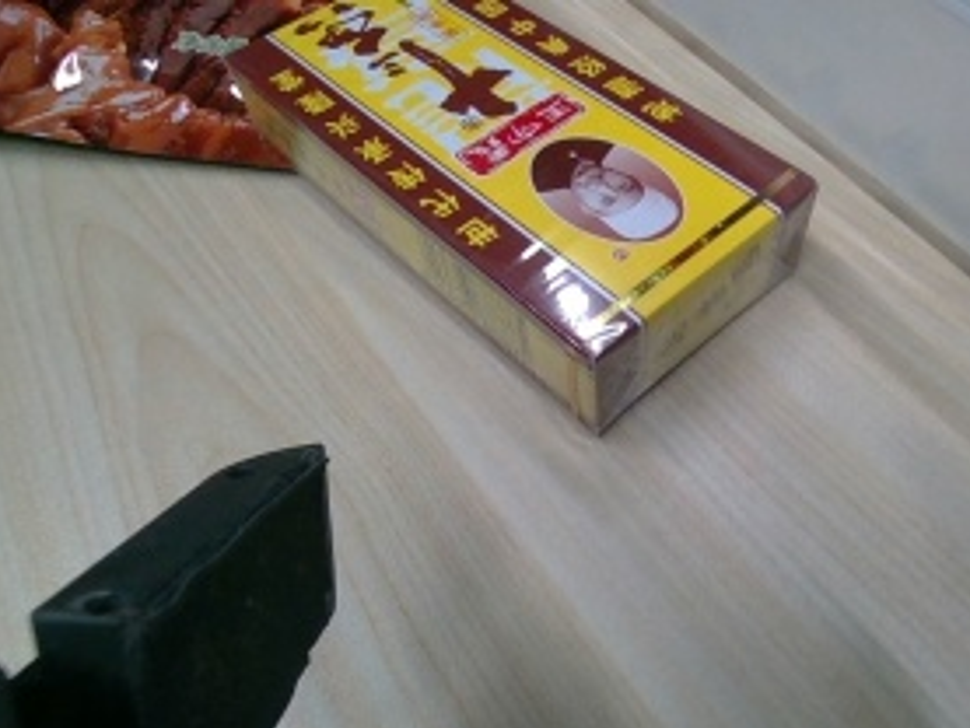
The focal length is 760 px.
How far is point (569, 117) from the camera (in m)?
0.15
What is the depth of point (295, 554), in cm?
8.1
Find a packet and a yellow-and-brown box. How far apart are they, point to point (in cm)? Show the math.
Packet: pixel (92, 75), depth ≈ 19.8 cm
Yellow-and-brown box: pixel (593, 218), depth ≈ 13.7 cm
Gap in the image plane ≈ 14.2 cm
Depth gap = 19.8 - 13.7 = 6.1 cm
Straight-line distance = sqrt(gap in the image plane^2 + depth gap^2) = sqrt(14.2^2 + 6.1^2) = 15.5 cm
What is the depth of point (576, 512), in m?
0.14
